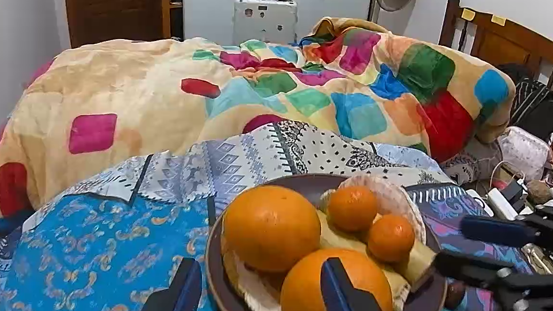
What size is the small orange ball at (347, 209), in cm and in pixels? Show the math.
True size ≈ 3.6 cm
Edges: (327, 209), (377, 209)
Apparent size = 377 - 327 = 50 px
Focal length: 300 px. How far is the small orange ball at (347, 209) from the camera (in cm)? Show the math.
Depth = focal length · true size / apparent size = 300 · 3.6 / 50 = 21.6 cm
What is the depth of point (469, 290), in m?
0.210
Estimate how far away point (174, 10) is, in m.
1.652
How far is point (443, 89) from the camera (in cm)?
57.9
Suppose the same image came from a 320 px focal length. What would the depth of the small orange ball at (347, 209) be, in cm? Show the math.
Depth = focal length · true size / apparent size = 320 · 3.6 / 50 = 23.0 cm
